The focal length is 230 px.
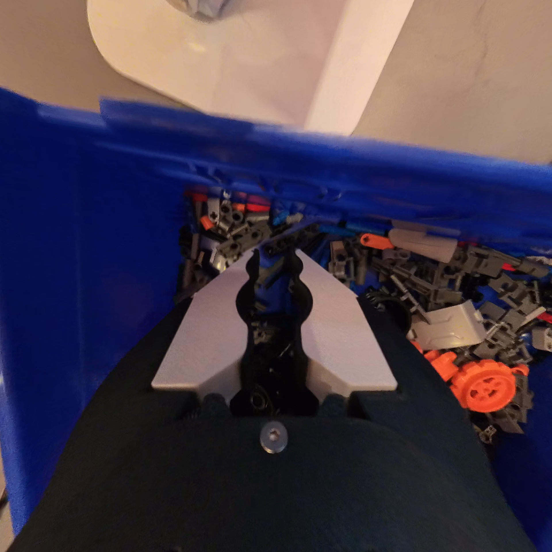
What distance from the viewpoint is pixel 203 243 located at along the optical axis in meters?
0.163

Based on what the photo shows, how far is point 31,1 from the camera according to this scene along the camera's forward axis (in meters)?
0.135

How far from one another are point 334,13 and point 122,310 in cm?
19.6

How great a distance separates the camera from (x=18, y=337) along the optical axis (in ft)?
0.247

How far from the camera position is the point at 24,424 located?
0.083 m

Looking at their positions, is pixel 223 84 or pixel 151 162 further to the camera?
pixel 223 84

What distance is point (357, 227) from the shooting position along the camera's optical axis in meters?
0.144

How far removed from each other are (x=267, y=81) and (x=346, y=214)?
92 mm

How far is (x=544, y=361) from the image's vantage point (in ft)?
0.527

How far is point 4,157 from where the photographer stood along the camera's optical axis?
0.062 m

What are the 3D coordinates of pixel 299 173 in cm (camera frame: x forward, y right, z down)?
(7.1, 0.7, -3.2)

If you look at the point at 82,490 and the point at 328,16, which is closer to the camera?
the point at 82,490

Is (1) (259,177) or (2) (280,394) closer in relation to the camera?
(1) (259,177)

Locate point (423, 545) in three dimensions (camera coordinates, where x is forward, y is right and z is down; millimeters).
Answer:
(37, 23, 43)

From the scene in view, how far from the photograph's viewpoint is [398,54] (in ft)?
0.436

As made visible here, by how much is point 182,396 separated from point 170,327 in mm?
28

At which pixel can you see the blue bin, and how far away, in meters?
(298, 155), 0.057 meters

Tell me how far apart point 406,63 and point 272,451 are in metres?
0.196
